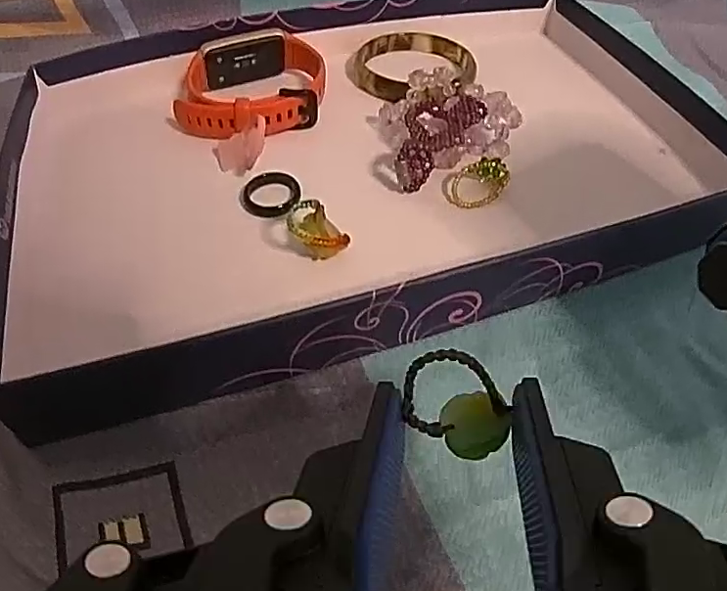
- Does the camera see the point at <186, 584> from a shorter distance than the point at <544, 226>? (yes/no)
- yes
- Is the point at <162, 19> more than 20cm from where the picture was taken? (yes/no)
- yes
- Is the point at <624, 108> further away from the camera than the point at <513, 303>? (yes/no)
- yes
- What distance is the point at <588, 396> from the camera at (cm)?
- about 17.5cm
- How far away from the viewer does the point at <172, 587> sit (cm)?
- about 7.4cm
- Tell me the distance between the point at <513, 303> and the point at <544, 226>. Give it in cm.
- about 4.6cm
